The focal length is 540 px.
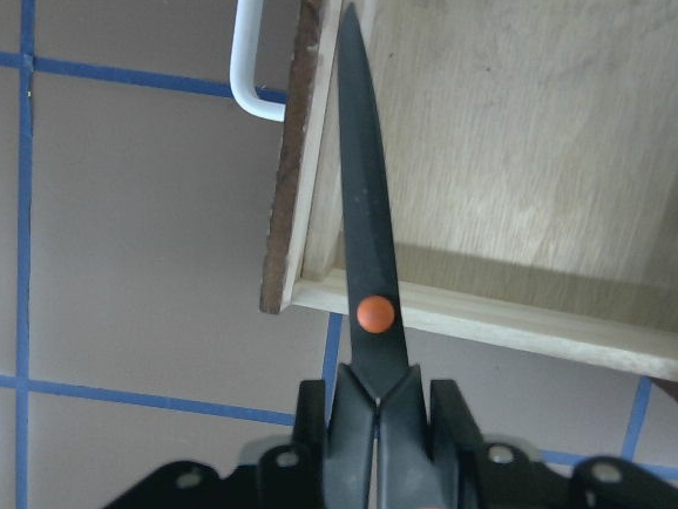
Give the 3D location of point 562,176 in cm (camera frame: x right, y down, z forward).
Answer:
(11.6, -4.0, 28.1)

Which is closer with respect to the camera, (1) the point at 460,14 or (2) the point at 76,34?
(1) the point at 460,14

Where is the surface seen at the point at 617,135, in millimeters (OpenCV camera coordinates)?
(141, -60, 275)

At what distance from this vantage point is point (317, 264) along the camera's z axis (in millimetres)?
255

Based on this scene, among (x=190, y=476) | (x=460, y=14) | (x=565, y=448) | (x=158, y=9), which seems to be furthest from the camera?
(x=565, y=448)

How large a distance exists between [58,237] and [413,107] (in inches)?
11.41

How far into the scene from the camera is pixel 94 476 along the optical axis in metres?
0.44

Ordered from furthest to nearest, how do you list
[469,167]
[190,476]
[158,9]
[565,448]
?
[565,448] > [158,9] > [469,167] > [190,476]

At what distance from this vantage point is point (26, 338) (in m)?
0.42

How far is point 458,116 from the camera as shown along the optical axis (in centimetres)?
27.3

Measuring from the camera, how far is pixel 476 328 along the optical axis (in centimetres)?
25.7

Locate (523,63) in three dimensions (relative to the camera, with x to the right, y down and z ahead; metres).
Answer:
(0.091, -0.093, 0.266)

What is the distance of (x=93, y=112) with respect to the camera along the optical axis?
0.39 meters

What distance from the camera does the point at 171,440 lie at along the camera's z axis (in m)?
0.43

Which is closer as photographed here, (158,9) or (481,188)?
(481,188)

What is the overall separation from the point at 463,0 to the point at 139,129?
24.6cm

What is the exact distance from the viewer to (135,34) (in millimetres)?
382

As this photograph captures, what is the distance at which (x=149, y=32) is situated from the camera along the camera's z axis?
0.38 meters

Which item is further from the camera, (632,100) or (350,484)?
(632,100)

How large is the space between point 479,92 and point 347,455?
0.649ft

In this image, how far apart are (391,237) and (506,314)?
152 mm

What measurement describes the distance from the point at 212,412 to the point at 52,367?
13.1cm

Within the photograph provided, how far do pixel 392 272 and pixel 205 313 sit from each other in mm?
294
